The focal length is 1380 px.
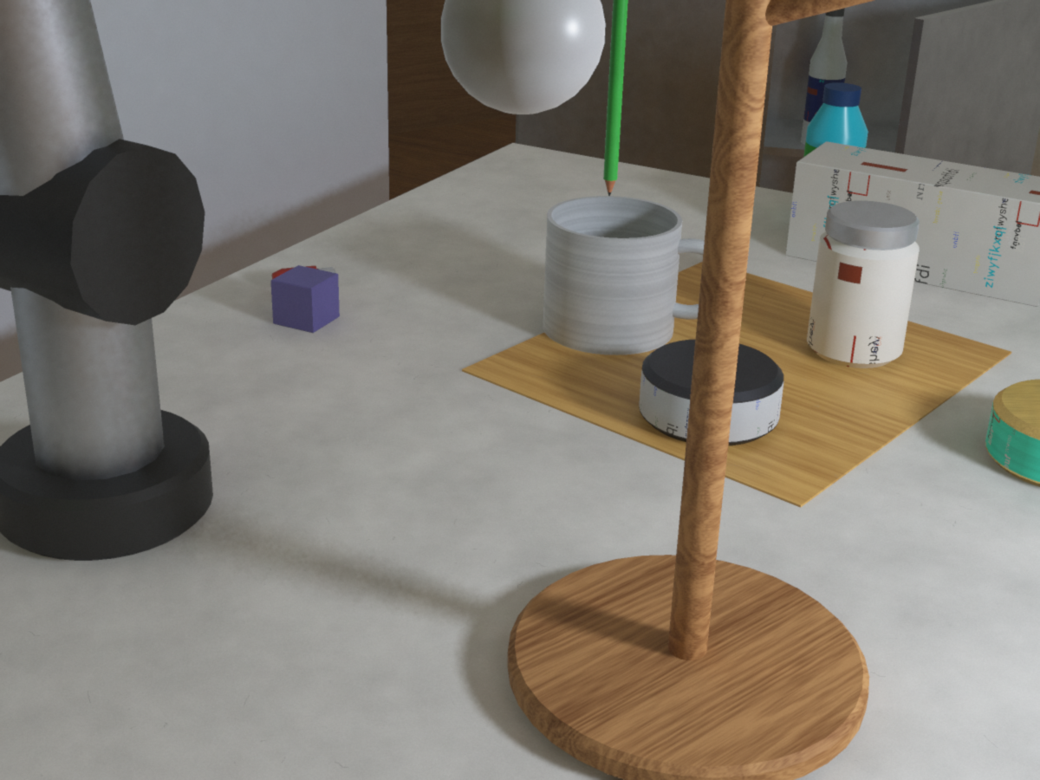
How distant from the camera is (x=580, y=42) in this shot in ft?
1.34

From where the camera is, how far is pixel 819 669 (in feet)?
1.97

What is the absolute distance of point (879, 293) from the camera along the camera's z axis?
88.5 centimetres

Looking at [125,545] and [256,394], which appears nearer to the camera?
[125,545]

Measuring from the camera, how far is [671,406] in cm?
80.6

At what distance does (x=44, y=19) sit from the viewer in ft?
1.91

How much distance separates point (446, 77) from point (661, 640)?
4098 mm

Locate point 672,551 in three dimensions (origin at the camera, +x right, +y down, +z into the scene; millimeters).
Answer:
(79, 83, 709)

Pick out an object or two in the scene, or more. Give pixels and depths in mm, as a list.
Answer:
- block (305, 298): 937 mm
- can (675, 386): 803 mm

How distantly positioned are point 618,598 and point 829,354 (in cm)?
33.5

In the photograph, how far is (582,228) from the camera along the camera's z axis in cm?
97.2

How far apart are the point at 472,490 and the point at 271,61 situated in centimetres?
65.8

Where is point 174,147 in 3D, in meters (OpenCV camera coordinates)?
(-0.297, -0.208, 1.185)

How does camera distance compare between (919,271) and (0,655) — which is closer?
(0,655)

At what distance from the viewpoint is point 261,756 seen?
0.56 meters

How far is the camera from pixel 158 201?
0.65m

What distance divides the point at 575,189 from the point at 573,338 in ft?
1.18

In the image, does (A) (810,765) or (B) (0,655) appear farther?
(B) (0,655)
